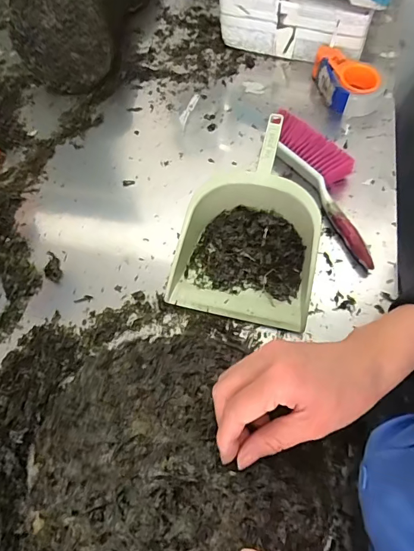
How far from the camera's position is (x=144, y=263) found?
2.277 feet

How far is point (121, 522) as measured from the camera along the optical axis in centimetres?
24.9

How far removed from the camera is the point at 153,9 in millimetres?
1033

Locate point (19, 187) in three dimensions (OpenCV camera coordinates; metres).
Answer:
(-0.366, -0.173, 0.789)

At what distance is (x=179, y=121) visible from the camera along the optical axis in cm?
86.1

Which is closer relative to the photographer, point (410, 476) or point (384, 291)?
point (410, 476)

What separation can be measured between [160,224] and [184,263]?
3.94 inches

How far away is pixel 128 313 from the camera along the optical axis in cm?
65.7

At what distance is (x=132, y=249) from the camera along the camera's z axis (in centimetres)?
70.6

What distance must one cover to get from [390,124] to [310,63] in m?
0.261

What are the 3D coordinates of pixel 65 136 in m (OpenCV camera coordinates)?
(-0.304, -0.299, 0.858)

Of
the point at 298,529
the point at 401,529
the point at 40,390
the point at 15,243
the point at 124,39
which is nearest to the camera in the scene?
the point at 298,529

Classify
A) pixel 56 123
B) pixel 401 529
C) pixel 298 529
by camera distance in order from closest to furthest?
1. pixel 298 529
2. pixel 401 529
3. pixel 56 123

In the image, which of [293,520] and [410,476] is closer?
[293,520]

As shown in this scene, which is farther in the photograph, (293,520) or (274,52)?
(274,52)

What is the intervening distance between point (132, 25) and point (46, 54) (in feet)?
0.834

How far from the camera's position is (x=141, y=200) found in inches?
29.72

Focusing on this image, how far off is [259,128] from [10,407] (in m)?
0.676

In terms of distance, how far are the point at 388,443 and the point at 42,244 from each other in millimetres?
617

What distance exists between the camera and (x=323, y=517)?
0.272 m

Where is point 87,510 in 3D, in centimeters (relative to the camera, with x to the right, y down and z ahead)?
(-7.1, 13.9, 24.9)

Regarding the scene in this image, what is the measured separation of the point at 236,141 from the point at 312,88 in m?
0.250

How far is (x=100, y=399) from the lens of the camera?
30.5 cm
